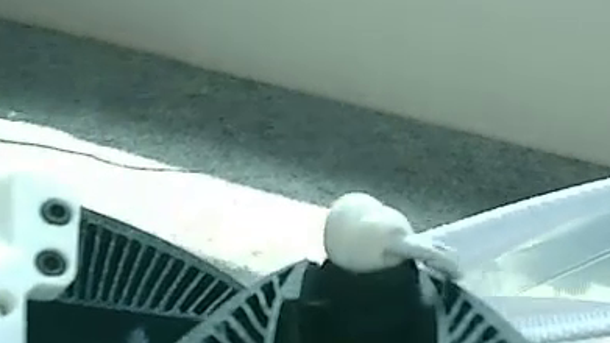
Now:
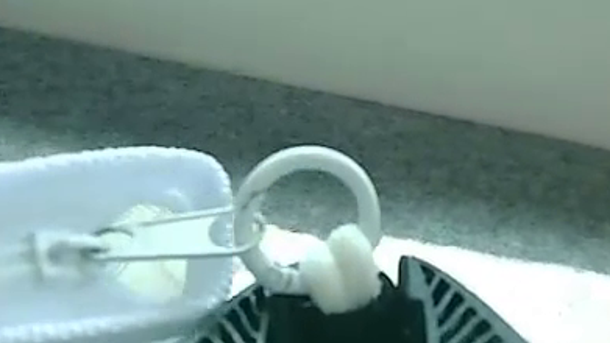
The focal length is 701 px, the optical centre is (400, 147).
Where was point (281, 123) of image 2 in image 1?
[497, 174]
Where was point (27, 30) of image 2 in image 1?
[290, 87]
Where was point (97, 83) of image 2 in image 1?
[343, 132]
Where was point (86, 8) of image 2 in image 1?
[338, 70]
